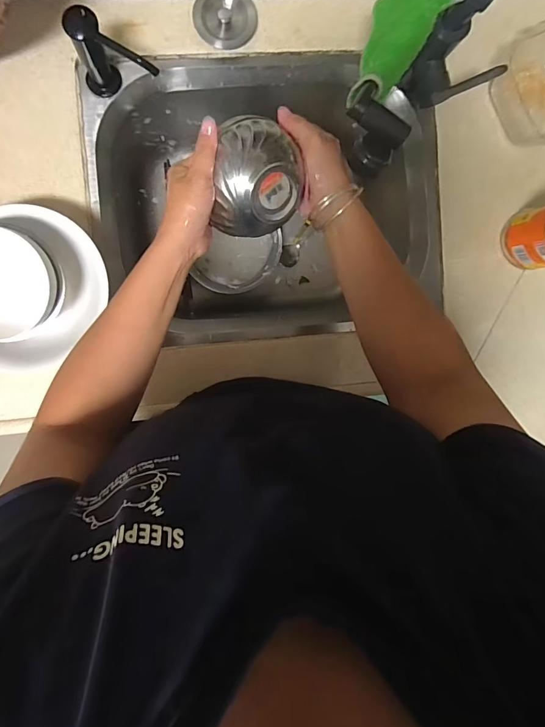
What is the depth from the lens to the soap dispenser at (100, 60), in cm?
47.6
